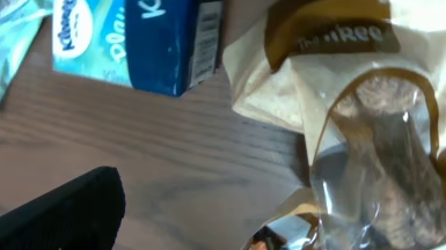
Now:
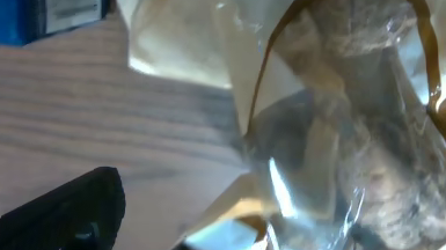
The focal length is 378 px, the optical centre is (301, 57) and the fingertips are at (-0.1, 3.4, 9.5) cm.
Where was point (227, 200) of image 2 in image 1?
[293, 203]
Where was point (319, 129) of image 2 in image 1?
[352, 166]
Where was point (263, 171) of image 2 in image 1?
[319, 188]
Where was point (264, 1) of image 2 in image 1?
[327, 86]
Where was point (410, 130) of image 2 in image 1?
[414, 169]
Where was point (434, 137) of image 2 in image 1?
[432, 175]
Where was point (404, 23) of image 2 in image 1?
[415, 99]
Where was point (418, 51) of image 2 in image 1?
[425, 116]
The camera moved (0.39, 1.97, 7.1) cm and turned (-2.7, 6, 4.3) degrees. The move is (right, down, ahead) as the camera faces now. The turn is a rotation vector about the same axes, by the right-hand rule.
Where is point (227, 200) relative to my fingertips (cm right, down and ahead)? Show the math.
In image 1: (293, 203)
Lens distortion: small
Corrected for the turn = (293, 203) rotated by (2.7, -6, -4.3) degrees = (264, 185)
Shift in x = 264 - 227 = 37 px
Pixels from centre = 264 - 301 = -37 px
Depth = (focal length * move right - pixels from centre * move ahead) / shift = (378 * 0.39 - (-37) * 7.1) / 37 = (147.42 - (-262.7)) / 37 = 410.12 / 37 = 11.1 cm
Right of the camera = (x - centre x) * depth / focal length = (227 - 301) * 11.1 / 378 = -2.2 cm
Down from the camera = (y - centre y) * depth / focal length = (200 - 57) * 11.1 / 378 = 4.2 cm
Offset = (right, down, depth) - fingertips = (-2.2, 4.2, 11.1) - (-0.1, 3.4, 9.5) = (-2.1, 0.8, 1.6) cm
If I closed now, would that point be between the fingertips? maybe
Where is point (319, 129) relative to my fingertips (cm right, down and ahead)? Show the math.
In image 1: (352, 166)
Lens distortion: small, but the parallax is too slight for a reliable depth
Depth by eye ≈ 10.5 cm
Right of the camera = (x - centre x) * depth / focal length = (319 - 301) * 10.5 / 378 = 0.5 cm
Down from the camera = (y - centre y) * depth / focal length = (129 - 57) * 10.5 / 378 = 2.0 cm
Offset = (right, down, depth) - fingertips = (0.5, 2.0, 10.5) - (-0.1, 3.4, 9.5) = (0.6, -1.4, 1.0) cm
If I closed now, would that point be between the fingertips? maybe
